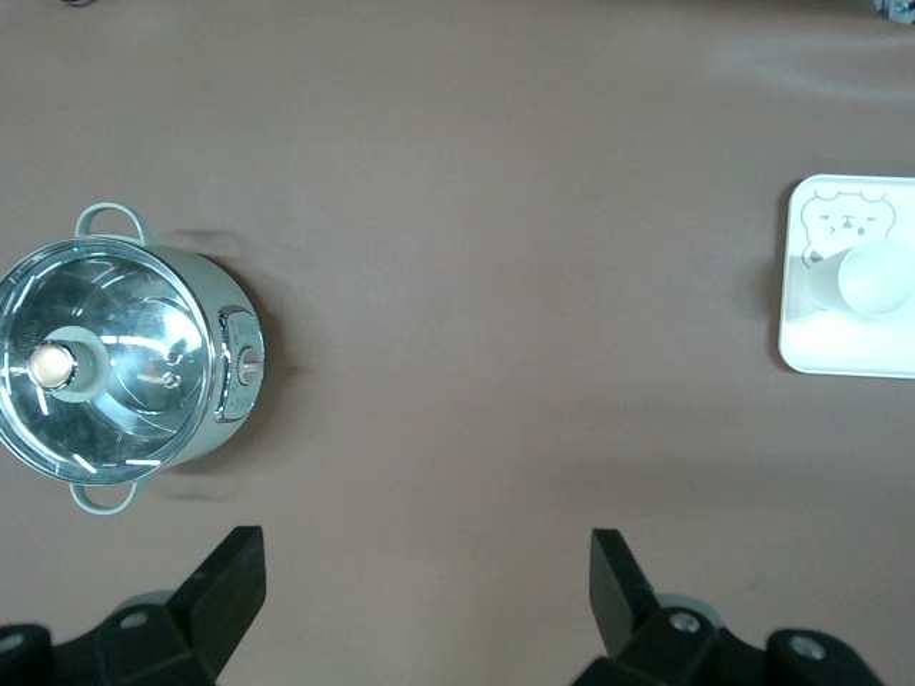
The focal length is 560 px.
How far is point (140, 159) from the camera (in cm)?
65.8
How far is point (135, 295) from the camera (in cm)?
56.5
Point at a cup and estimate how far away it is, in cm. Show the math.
Position in the image: (865, 279)
Edges: (859, 245), (859, 315)
Size in the image = 315 - 245 = 70 px
Real size ≈ 7.2 cm
Distance = focal length · real size / size in the image = 560 · 7.2 / 70 = 57.6 cm
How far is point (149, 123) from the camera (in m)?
0.655
